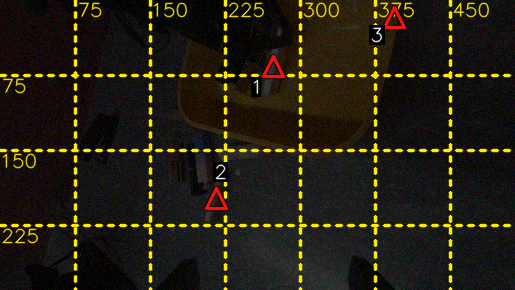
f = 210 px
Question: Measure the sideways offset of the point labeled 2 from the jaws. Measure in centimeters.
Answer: 8.0 cm to the left

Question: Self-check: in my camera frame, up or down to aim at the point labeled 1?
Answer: up

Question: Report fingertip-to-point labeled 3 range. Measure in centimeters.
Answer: 19.2 cm

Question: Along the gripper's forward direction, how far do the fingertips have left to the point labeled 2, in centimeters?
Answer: 17.6 cm

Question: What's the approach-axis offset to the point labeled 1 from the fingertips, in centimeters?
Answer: 21.9 cm

